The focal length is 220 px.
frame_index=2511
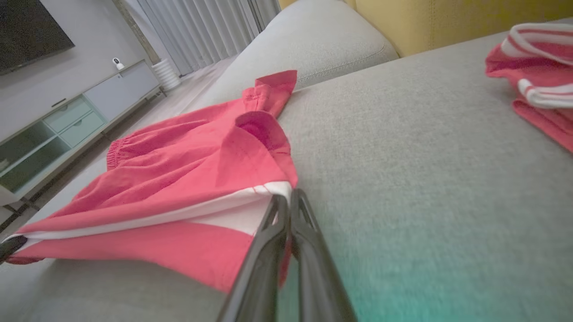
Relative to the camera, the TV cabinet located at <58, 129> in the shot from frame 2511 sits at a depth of 68 inches.
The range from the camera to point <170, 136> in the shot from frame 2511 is 11 inches.
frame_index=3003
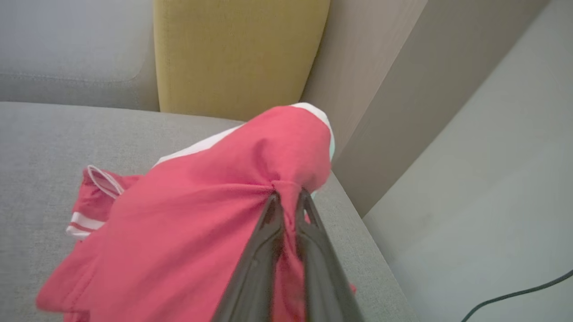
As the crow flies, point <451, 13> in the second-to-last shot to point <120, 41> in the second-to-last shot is 144 inches.
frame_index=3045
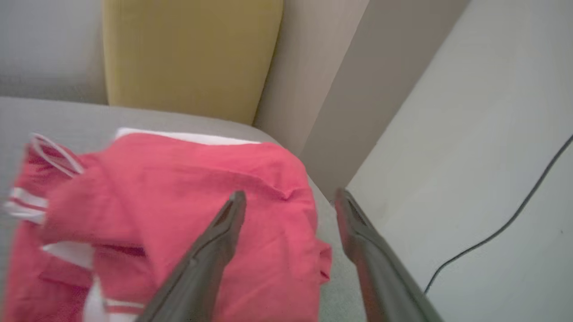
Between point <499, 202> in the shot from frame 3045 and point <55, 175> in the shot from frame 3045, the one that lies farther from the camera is point <499, 202> in the shot from frame 3045.
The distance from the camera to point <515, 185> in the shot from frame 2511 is 5 inches.
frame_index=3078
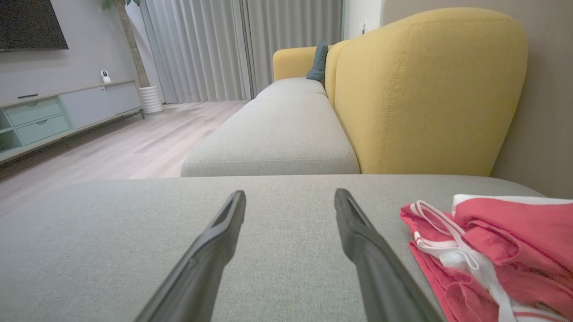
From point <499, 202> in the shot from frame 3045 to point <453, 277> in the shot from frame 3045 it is 7 inches.
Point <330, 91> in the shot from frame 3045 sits 16 inches from the camera.
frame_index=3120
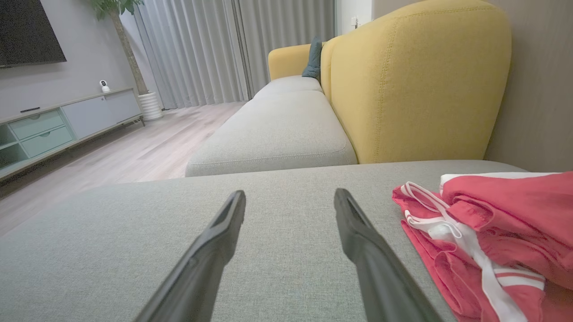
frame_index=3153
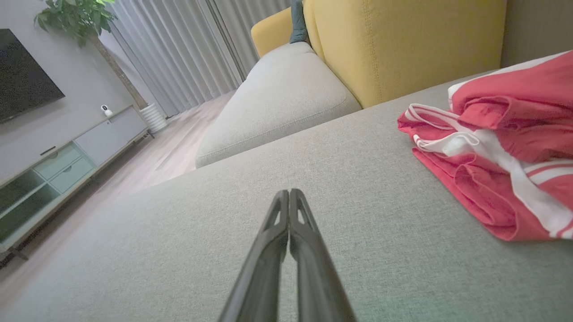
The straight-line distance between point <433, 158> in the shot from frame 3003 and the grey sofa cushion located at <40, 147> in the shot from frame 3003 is 26 inches.
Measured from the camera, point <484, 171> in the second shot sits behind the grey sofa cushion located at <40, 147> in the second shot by 8 inches.
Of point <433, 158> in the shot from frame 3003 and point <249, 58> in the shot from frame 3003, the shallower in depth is point <249, 58> in the shot from frame 3003.
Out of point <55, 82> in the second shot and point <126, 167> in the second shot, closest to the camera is point <126, 167> in the second shot.
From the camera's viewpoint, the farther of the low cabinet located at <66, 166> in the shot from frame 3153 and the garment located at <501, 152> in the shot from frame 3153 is the low cabinet.
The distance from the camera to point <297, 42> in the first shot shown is 25 inches.
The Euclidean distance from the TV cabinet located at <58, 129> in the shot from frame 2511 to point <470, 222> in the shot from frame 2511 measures 102 inches.
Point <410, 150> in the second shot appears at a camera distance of 20 inches.
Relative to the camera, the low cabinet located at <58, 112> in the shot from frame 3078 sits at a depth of 73 inches.
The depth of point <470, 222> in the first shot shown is 4 inches.
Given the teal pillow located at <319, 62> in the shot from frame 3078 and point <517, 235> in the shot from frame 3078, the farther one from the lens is the teal pillow located at <319, 62> in the shot from frame 3078.
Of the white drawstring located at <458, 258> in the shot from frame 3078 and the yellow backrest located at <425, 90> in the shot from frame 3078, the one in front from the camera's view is the white drawstring.
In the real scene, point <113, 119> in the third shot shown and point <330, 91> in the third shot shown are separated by 14 inches, point to point.
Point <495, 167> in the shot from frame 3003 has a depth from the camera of 16 inches.
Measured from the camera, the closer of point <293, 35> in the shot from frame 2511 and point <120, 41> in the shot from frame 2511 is point <293, 35> in the shot from frame 2511.
